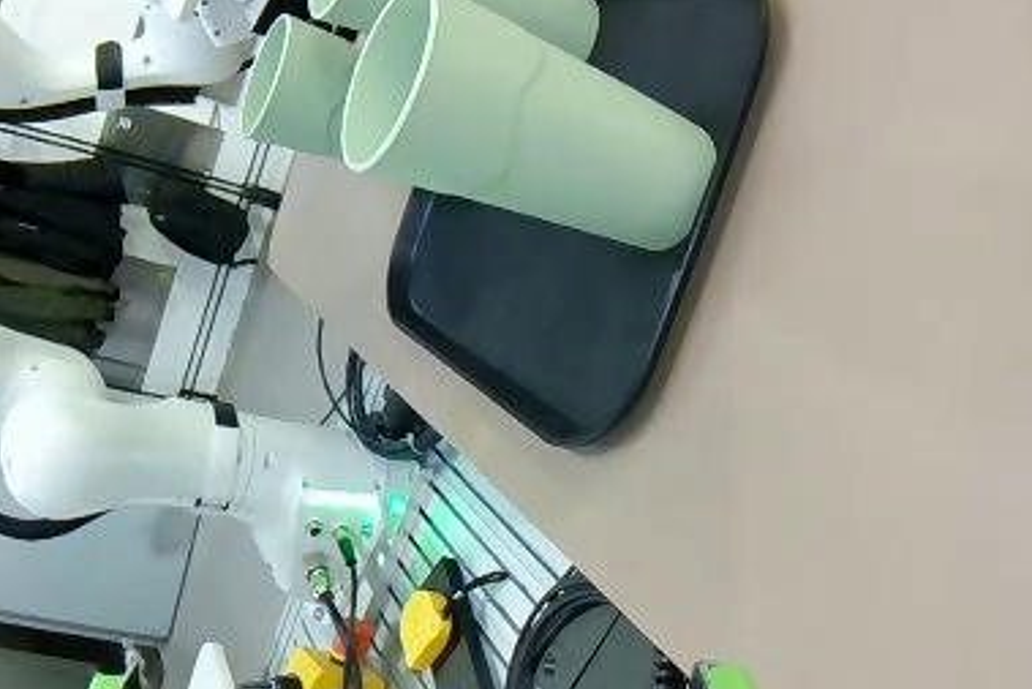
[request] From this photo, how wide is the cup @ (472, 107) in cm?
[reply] 7.3 centimeters
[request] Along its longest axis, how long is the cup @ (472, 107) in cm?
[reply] 17.0 centimeters
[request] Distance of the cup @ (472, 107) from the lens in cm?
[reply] 37.5 centimeters
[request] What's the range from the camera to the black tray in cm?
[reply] 54.9 centimeters
